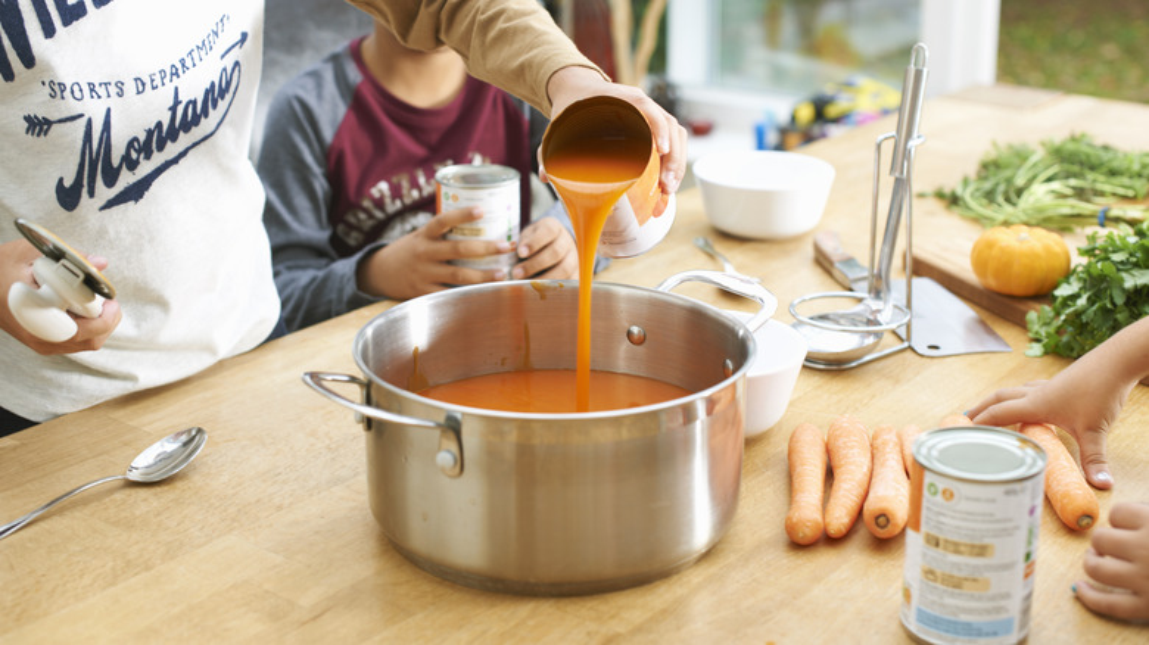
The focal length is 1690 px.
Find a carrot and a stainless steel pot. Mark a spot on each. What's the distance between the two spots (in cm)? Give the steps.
Carrot: pixel (847, 473), depth ≈ 118.9 cm
Stainless steel pot: pixel (556, 461), depth ≈ 103.9 cm
Difference in the image plane ≈ 20.5 cm
Depth difference = 118.9 - 103.9 = 15.0 cm
Distance = sqrt(difference in the image plane^2 + depth difference^2) = sqrt(20.5^2 + 15.0^2) = 25.4 cm
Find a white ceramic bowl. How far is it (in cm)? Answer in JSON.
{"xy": [763, 192], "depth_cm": 164.8}
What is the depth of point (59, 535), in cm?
115.4
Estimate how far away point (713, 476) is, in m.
1.09
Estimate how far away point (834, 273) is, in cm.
159.1
